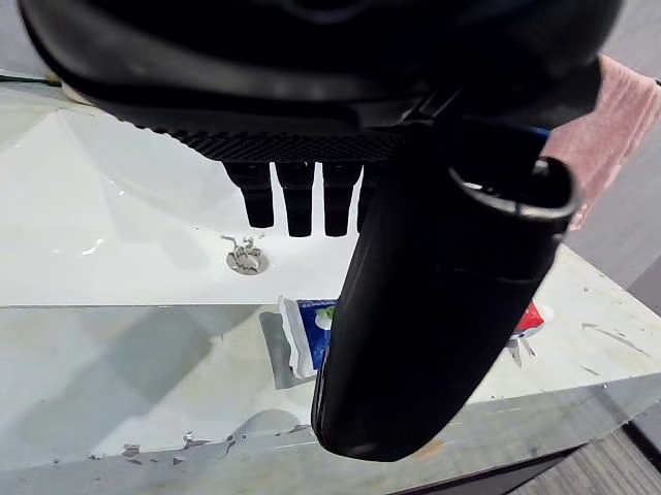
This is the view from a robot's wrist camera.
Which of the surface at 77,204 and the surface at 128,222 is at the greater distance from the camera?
surface at 128,222

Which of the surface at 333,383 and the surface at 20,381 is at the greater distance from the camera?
surface at 20,381

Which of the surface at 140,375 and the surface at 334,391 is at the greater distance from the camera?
surface at 140,375

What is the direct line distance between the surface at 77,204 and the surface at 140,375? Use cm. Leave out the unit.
30.5

